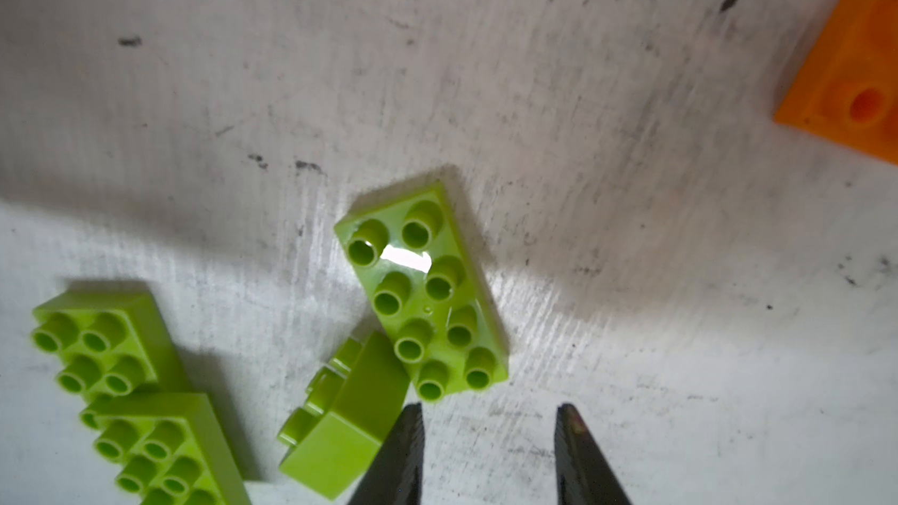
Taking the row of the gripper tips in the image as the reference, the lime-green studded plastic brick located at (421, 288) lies above it.
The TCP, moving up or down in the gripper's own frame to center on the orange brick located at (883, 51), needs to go 3.3 in up.
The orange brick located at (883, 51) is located 4.9 in from the end effector's fingertips.
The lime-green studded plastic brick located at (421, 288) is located 1.6 in from the end effector's fingertips.
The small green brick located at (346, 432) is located 1.6 in from the end effector's fingertips.
